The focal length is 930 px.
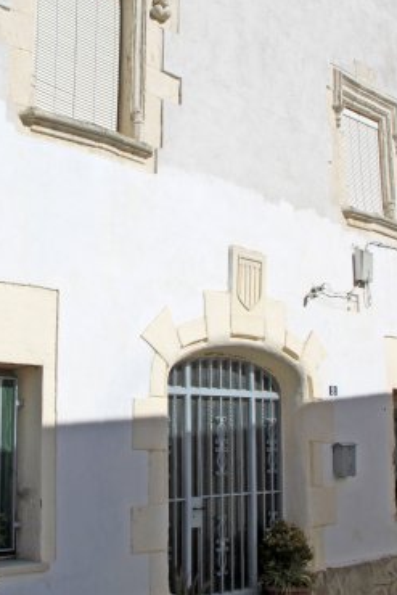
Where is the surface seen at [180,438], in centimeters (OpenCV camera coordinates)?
(-15, 115, 773)

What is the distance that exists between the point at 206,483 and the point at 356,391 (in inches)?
84.9

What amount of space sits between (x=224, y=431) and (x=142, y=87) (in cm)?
301

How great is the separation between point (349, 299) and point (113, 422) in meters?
3.45

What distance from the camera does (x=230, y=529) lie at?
26.6 ft

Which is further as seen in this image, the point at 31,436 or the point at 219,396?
the point at 219,396

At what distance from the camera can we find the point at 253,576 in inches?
326

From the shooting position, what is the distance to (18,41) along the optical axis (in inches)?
256

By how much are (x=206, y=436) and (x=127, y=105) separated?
2.85m

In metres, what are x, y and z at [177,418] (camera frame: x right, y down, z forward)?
(-0.17, 1.00, 7.73)

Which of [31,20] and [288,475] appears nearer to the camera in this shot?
[31,20]

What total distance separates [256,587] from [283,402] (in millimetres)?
1645

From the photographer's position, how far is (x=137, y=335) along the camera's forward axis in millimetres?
7076

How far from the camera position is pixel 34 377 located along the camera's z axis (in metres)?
6.41

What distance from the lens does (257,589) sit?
27.2 feet

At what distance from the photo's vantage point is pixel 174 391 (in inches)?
303

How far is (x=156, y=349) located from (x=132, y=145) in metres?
1.58

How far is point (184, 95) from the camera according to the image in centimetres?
774

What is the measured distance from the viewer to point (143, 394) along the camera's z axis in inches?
279

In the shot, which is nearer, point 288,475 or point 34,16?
point 34,16

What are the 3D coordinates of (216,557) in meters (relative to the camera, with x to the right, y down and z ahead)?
(0.15, 2.18, 7.96)
